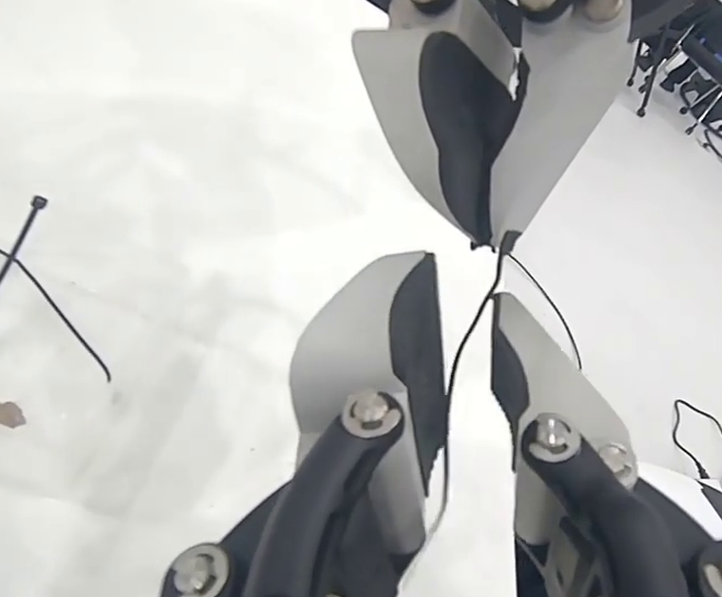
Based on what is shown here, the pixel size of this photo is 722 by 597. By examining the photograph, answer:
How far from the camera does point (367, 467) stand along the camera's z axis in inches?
3.13

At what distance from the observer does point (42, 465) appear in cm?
21.8

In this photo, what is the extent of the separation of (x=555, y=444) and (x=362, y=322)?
39mm

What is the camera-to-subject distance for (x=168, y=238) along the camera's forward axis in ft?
1.00

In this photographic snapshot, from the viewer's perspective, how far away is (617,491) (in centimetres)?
7.1

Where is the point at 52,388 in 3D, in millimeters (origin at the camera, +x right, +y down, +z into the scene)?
(-124, 37, 236)

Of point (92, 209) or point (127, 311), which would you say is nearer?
point (127, 311)

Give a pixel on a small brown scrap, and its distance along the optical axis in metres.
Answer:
(3, 412), 0.224 metres

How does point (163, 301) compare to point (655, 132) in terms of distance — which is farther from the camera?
point (655, 132)

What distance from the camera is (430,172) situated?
9.5 cm

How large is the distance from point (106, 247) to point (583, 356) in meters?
1.46

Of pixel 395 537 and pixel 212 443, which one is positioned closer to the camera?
pixel 395 537

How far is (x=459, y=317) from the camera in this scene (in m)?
0.37

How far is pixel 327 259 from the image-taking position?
347 millimetres

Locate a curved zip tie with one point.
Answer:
(60, 312)

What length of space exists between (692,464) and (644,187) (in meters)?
1.48

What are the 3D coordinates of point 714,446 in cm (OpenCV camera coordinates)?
(111.1, 47.5, 149.2)

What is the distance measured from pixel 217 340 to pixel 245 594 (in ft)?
0.72

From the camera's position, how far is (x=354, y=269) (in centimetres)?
35.2
